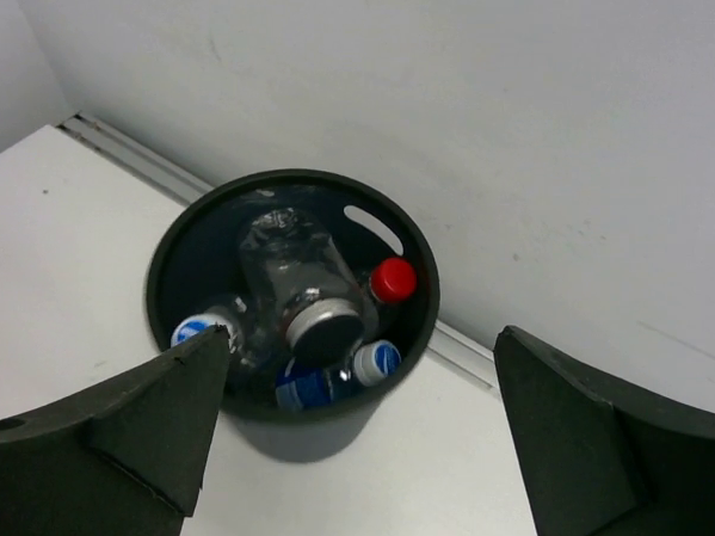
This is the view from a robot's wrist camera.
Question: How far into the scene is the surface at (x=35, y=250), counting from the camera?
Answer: 58.8 centimetres

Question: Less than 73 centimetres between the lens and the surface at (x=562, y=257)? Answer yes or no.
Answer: yes

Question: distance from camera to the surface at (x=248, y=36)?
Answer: 47.1 centimetres

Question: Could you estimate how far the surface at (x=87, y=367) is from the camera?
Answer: 51.5 centimetres

